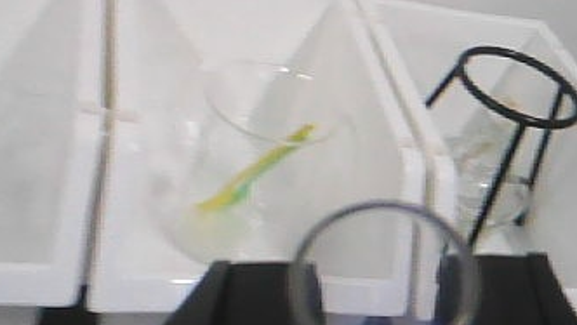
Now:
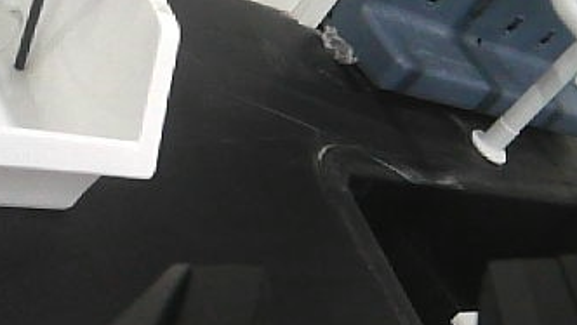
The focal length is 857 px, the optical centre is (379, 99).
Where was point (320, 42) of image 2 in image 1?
out of view
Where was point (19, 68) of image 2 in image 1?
[520, 224]
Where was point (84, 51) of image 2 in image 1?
out of view
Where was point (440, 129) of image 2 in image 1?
out of view
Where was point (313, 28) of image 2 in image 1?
out of view
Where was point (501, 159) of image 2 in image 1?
out of view
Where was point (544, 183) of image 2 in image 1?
out of view
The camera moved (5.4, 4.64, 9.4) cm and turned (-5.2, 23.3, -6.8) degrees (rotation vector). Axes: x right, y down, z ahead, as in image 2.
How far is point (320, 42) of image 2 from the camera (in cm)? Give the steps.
In image 1: out of view, so can't triangulate
Estimated depth ≈ 80.8 cm
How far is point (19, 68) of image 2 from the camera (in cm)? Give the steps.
In image 1: (520, 224)
Lens distortion: small
Without the rotation = (520, 224) rotated by (5.2, -23.3, 6.8) degrees = (155, 141)
Shift in x = 155 − 19 = 136 px
Pixels from centre = 155 − 379 = -224 px
Depth = (focal length × move right − pixels from centre × move ahead) / shift = (857 × 5.4 − (-224) × 9.4) / 136 = (4627.8 − (-2105.6)) / 136 = 6733.4 / 136 = 49.5 cm
